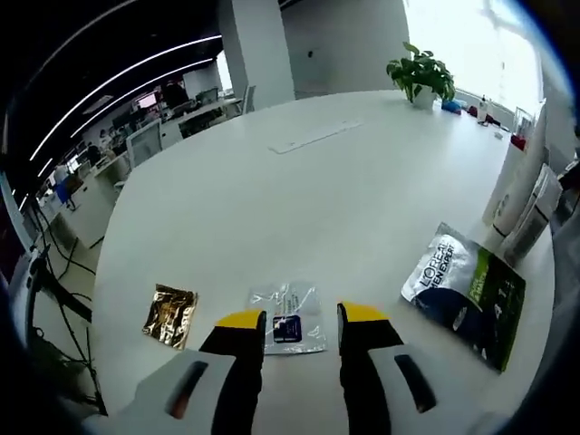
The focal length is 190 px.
- range to point (227, 112) (centimeters): 254.1
- true distance point (375, 164) to point (308, 88) (centimeters): 336.0
- point (397, 150) depth (centimeters): 33.3
- point (217, 228) observed depth (centimeters): 23.7
- extra depth of point (422, 117) over point (375, 164) (centimeters): 24.5
- camera depth of point (308, 88) (centimeters): 284.1
